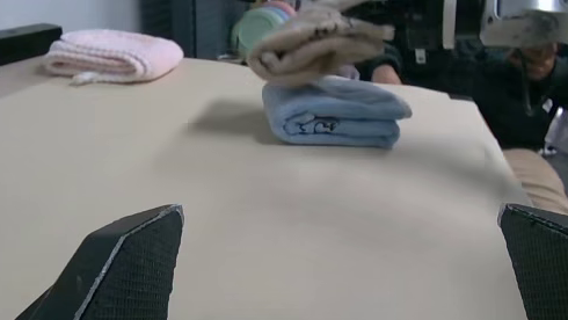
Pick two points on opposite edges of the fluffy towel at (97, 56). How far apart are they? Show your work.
Physical size: about 19.2 cm
Edge pixels: (44, 58), (182, 55)
Apparent size = sqrt((182 - 44)^2 + (58 - 55)^2) = 138 px
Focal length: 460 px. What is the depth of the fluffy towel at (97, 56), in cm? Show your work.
Distance from the camera = focal length * physical size / apparent size = 460 * 19.2 / 138 = 64.0 cm
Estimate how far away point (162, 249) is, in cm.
9.2
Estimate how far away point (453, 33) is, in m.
0.420
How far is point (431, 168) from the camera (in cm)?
45.6
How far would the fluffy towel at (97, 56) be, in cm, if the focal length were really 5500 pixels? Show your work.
Distance from the camera = focal length * physical size / apparent size = 5500 * 19.2 / 138 = 765.2 cm
